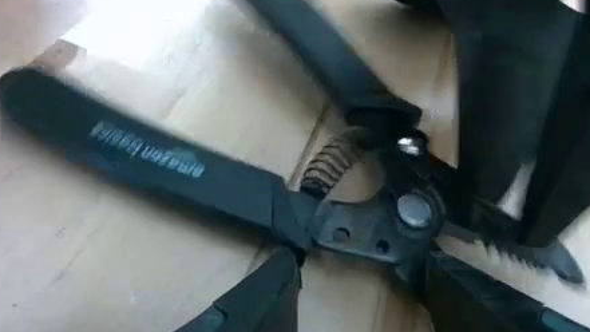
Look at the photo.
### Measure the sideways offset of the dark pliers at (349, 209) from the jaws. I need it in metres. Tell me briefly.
Should be 0.004 m to the left.

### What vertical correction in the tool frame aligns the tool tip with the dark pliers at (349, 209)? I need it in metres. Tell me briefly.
0.013 m up relative to the gripper axis.

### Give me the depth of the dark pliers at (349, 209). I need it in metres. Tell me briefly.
About 0.111 m from the camera.

